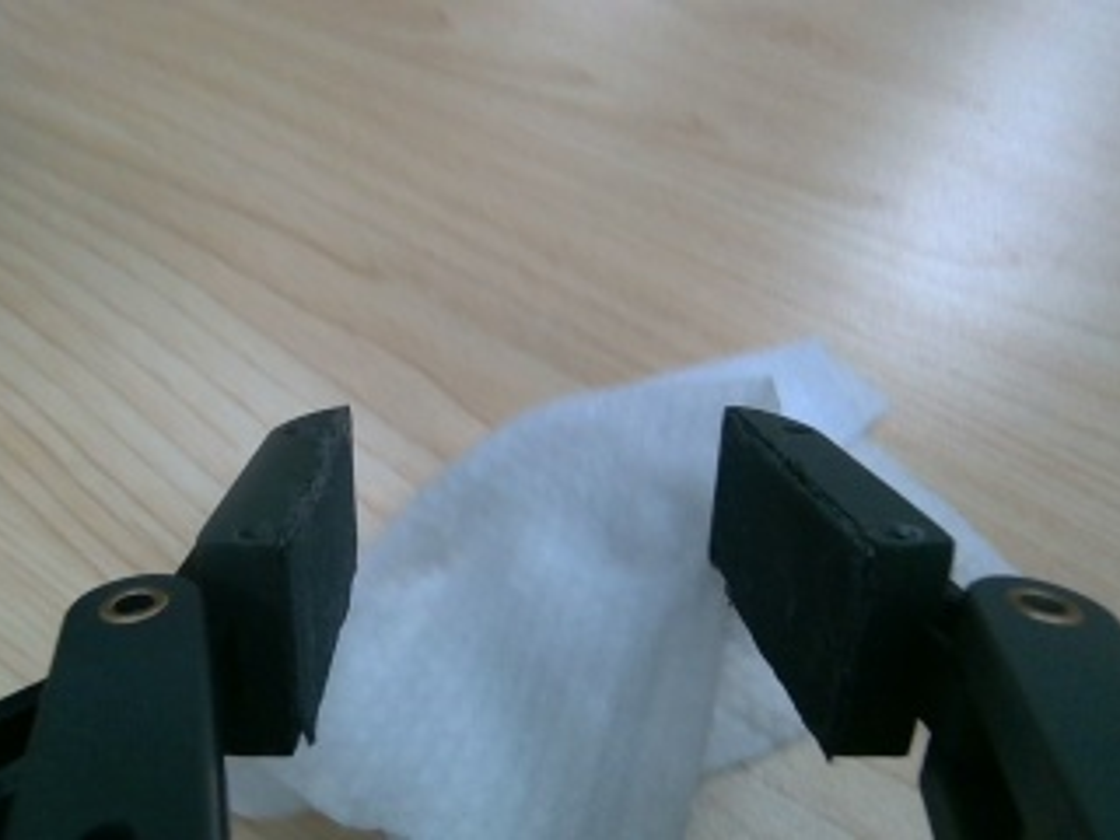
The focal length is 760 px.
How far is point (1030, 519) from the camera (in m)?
0.14
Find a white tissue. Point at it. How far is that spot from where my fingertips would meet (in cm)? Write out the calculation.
Where the fingertips would meet: pixel (533, 478), depth: about 11.2 cm
White tissue: pixel (558, 614), depth: about 11.2 cm
Ahead = object depth - fingertip depth = 11.2 - 11.2 = 0.0 cm
Right of the fingertips: about 0.4 cm
Down from the fingertips: about 2.0 cm
Distance = sqrt(ahead^2 + right^2 + down^2) = sqrt(0.0^2 + 0.4^2 + 2.0^2) = 2.0 cm
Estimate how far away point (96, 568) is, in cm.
13.2
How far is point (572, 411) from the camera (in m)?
0.15
